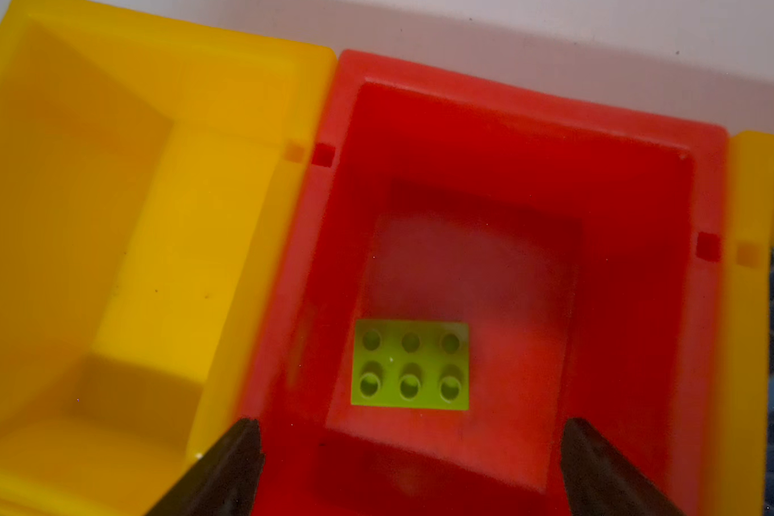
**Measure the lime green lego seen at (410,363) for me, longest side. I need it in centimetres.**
about 4.7 centimetres

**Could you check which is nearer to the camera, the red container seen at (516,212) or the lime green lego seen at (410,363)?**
the lime green lego

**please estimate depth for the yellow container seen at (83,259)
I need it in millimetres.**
about 177 millimetres

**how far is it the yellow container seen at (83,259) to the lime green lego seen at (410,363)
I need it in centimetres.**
about 15.7 centimetres

